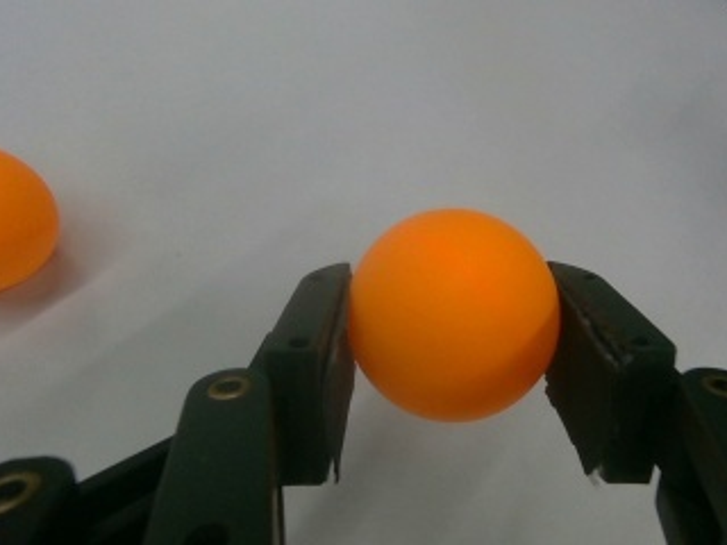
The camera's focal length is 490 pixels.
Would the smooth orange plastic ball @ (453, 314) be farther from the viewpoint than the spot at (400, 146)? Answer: No.
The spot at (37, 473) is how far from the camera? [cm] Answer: 5.9cm.
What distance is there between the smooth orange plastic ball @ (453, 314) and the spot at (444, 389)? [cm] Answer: 1.3cm.
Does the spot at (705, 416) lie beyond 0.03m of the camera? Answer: Yes.
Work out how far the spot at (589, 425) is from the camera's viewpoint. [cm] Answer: 7.4cm.
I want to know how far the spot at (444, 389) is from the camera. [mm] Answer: 77mm.
